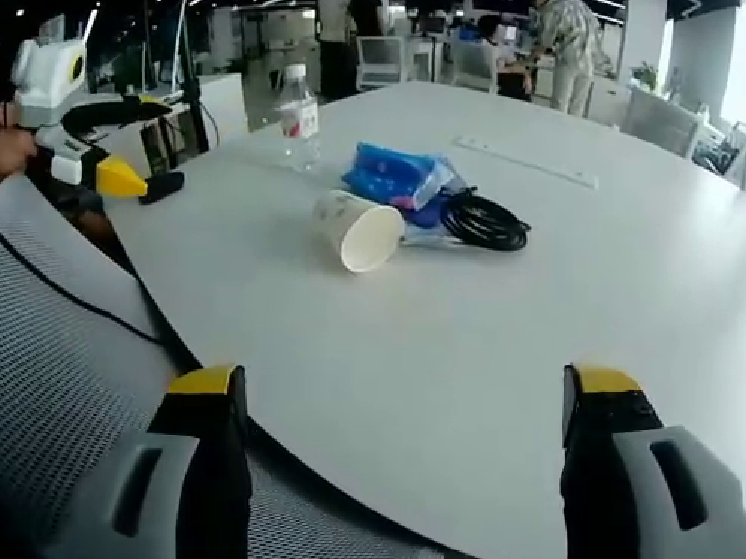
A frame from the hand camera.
The direct distance between the paper cup at (362, 230) and the thin white strip at (622, 6) works out to 6.1m.
Judging from the image, the paper cup is about 0.1m long.
The distance from the camera to the thin white strip at (622, 6) comes out to 3.3m.
